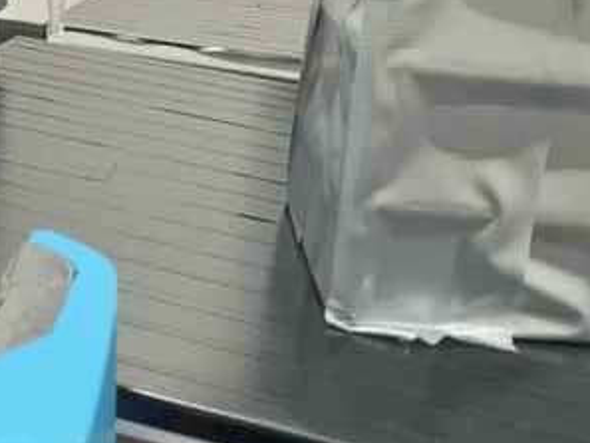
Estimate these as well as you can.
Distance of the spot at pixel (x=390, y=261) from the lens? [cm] Estimated at 22.8cm.
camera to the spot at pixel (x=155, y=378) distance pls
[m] Roughly 0.202m.
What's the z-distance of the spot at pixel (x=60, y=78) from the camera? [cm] 38.6cm from the camera.
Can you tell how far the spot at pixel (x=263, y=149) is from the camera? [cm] Somewhere near 34.1cm.
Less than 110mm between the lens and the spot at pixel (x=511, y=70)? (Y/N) N
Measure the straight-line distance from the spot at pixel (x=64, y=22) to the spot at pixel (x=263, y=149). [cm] Around 20.6cm, point to point.
